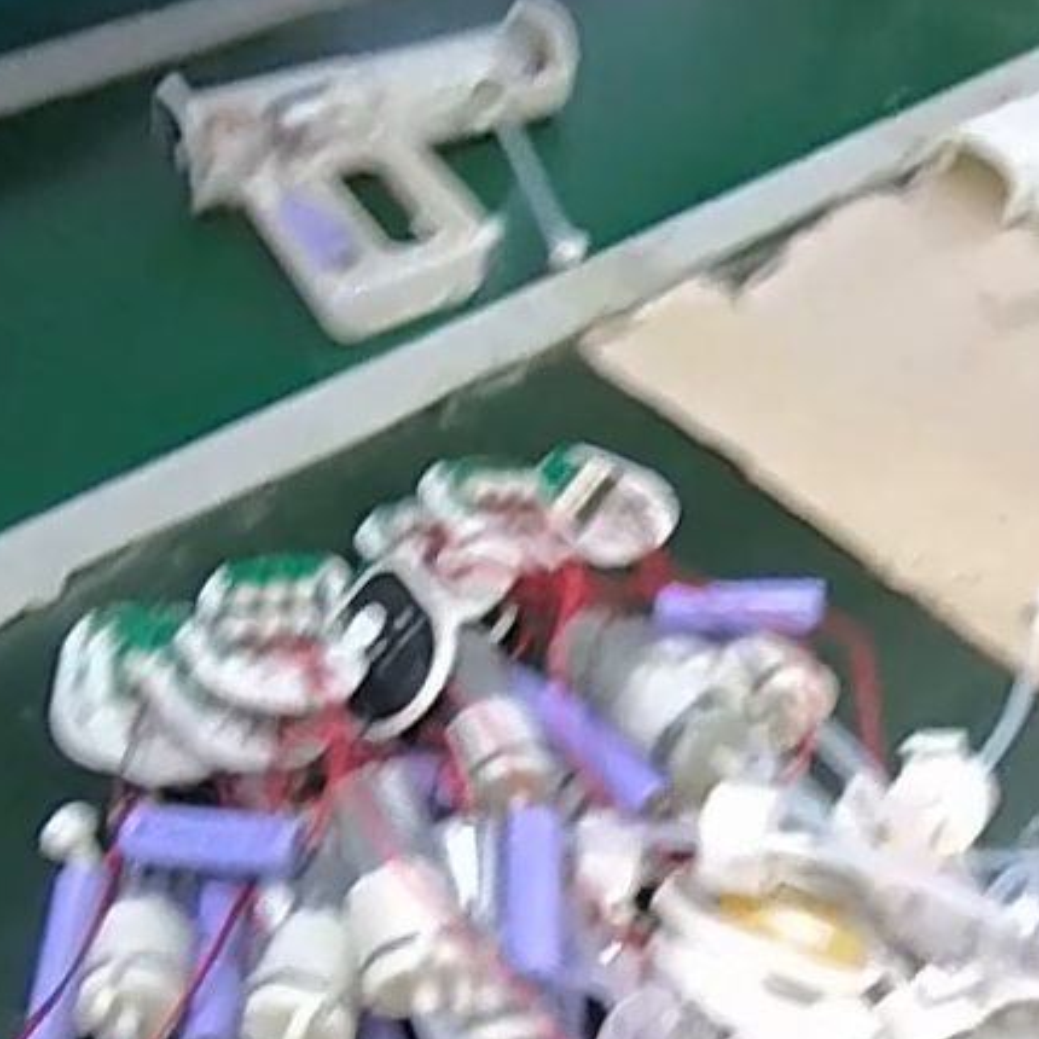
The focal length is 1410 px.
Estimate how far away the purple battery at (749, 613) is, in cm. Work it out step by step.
Opposite edges: (651, 610), (827, 608)
Actual span ≈ 5.4 cm
Apparent span = √((827 - 651)² + (610 - 608)²) = 176 px
Depth = focal length × actual span / apparent span = 1410 × 5.4 / 176 = 43.3 cm
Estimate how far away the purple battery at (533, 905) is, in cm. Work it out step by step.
Opposite edges: (533, 802), (533, 981)
Actual span ≈ 4.5 cm
Apparent span = 981 - 802 = 179 px
Depth = focal length × actual span / apparent span = 1410 × 4.5 / 179 = 35.4 cm
